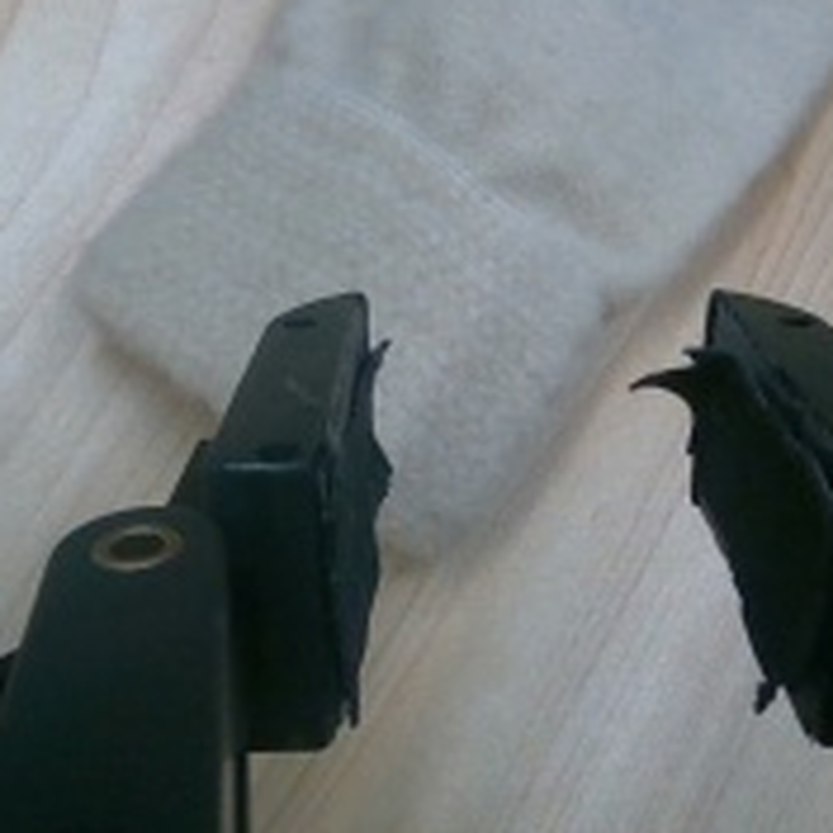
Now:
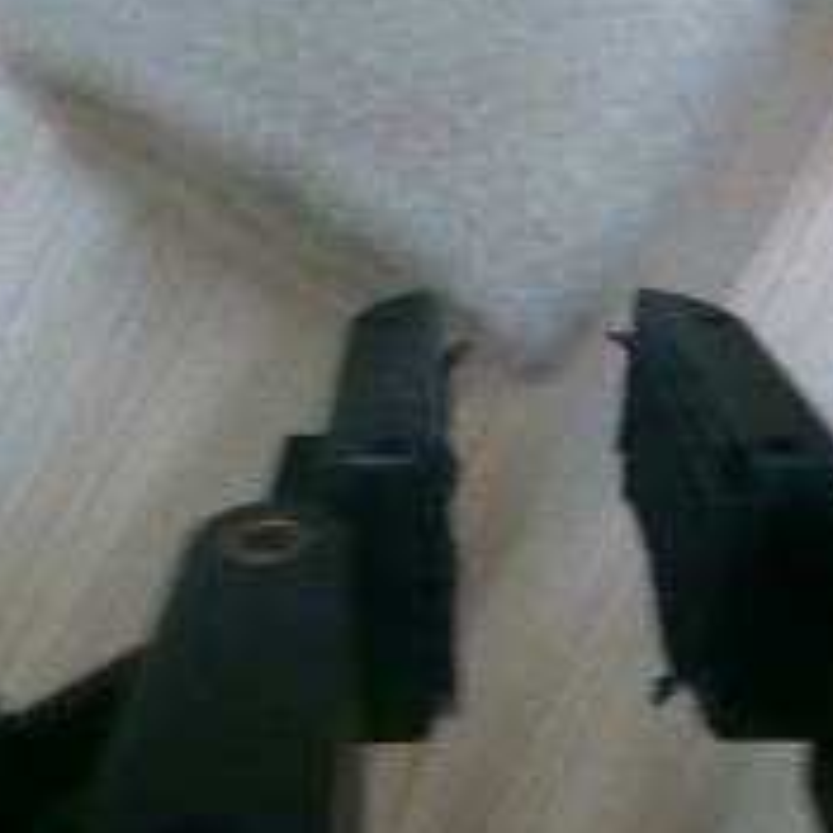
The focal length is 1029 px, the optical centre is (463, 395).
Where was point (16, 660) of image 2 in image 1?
hidden
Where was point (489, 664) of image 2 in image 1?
[455, 800]
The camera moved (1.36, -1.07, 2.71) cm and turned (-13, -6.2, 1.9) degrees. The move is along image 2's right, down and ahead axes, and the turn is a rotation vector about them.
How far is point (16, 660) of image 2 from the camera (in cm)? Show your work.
Same point in image 1: hidden, so can't triangulate
Depth ≈ 12.7 cm
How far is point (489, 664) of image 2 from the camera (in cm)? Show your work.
Same point in image 1: (455, 800)
Lens distortion: small
Without the rotation = (455, 800) rotated by (13, 6.2, -1.9) degrees = (573, 548)
Disparity in y = 548 − 664 = -116 px
Pixels from centre = 548 − 395 = 153 px
Depth = (focal length × move down − pixels from centre × move ahead) ÷ disparity = (1029 × (-1.07) − 153 × 2.71) ÷ (-116) = (-1101.03 − 414.63) ÷ (-116) = -1515.66 ÷ (-116) = 13.1 cm
